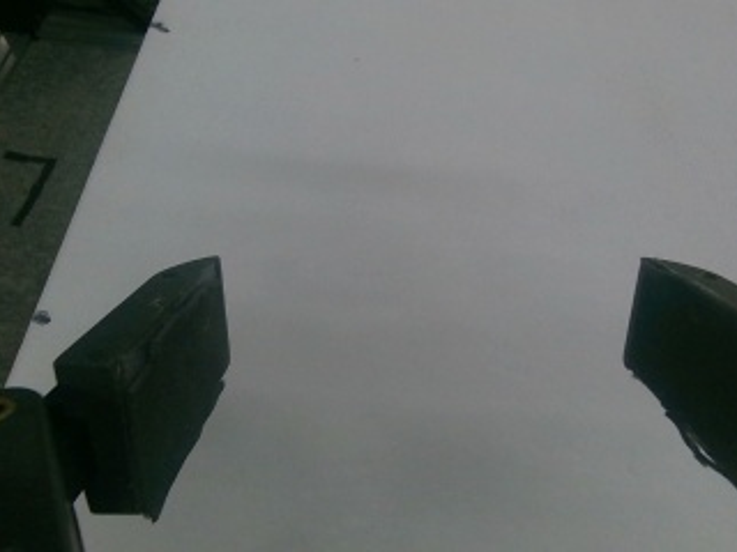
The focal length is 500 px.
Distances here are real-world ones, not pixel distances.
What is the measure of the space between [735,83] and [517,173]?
128 mm

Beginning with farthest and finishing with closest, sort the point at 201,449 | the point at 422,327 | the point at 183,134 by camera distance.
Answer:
the point at 183,134 → the point at 422,327 → the point at 201,449

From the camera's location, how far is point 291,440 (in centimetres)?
12.7

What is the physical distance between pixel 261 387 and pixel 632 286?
0.390 feet

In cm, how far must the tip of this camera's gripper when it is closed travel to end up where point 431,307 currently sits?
3.9

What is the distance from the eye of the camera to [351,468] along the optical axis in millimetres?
125

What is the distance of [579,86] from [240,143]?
0.139 m

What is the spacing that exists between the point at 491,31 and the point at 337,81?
7.7 cm

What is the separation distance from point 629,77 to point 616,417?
0.152m

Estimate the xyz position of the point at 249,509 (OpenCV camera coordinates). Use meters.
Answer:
(-0.028, 0.055, 0.119)

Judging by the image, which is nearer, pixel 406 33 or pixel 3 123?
pixel 406 33

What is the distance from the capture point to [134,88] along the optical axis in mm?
181

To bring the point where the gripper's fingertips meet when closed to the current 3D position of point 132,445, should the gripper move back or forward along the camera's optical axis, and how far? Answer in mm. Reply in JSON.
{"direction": "back", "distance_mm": 47}

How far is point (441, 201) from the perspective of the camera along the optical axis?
0.168 m

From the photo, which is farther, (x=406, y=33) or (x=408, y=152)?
(x=406, y=33)

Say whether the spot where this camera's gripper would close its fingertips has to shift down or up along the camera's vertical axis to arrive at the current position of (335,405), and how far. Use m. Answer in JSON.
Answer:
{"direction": "down", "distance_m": 0.032}

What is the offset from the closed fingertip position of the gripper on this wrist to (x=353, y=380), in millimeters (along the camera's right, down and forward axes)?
(-16, 26, 25)

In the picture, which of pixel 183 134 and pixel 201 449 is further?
pixel 183 134

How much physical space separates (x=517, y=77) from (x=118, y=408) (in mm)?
195

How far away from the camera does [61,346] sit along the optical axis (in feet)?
0.433

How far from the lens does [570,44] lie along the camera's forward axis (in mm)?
218

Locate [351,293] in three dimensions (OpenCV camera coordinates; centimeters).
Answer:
(-0.5, 0.5, 14.9)

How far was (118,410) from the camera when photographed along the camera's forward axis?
0.205 feet

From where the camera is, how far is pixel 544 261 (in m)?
0.160

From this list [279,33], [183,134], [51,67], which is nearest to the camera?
[183,134]

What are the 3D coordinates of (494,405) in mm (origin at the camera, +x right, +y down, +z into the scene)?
(34, 35, 135)

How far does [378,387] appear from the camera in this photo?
136mm
